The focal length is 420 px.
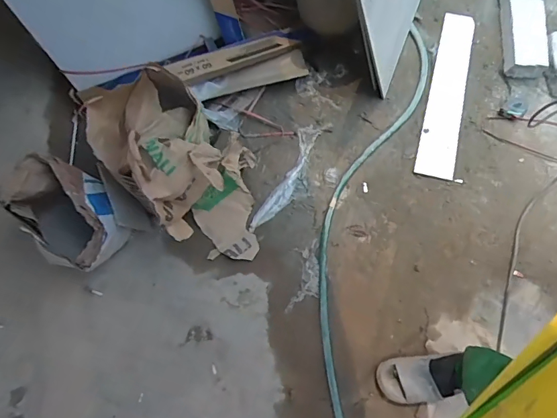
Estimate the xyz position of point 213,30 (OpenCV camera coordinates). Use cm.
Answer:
(-22.5, -62.0, 146.3)

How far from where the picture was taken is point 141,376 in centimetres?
128.2

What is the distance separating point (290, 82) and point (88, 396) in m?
1.218

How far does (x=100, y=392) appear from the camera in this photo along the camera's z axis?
4.290 feet

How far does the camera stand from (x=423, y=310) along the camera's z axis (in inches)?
48.55

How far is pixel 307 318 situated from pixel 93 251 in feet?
2.158

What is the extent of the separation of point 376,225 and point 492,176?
40.3 centimetres

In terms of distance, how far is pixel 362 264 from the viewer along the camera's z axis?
127.6 centimetres

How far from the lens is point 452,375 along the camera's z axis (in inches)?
44.83

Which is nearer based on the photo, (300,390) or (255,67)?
(300,390)

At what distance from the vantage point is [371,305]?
1238 mm

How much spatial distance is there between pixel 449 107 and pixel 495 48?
0.877 feet

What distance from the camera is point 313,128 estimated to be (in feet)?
4.704

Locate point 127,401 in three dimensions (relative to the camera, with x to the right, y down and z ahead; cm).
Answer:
(-46.0, 58.4, 127.8)

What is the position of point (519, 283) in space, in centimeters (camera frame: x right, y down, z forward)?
(71.1, 21.9, 124.3)

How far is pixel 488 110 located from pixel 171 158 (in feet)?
3.419

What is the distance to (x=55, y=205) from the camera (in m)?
1.269

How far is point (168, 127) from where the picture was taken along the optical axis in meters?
1.170

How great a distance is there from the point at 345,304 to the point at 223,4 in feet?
3.350

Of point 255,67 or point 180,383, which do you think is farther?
point 255,67
